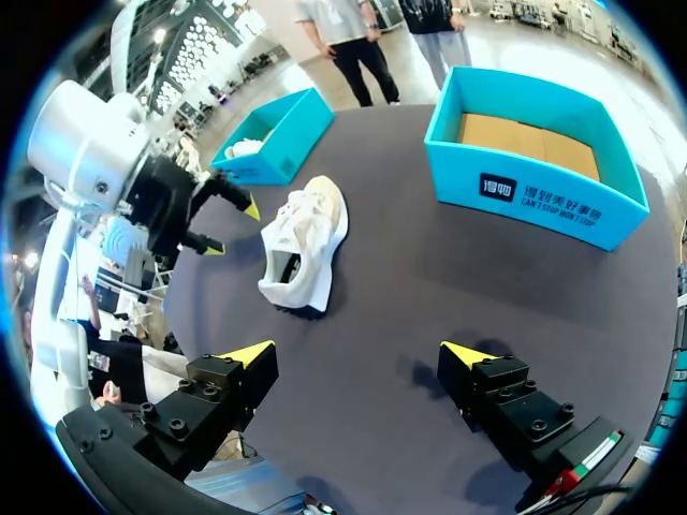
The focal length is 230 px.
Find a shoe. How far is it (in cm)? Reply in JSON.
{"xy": [305, 240], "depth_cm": 36.0}
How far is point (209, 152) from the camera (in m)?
3.75
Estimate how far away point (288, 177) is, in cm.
57.0
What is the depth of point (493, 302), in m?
0.29
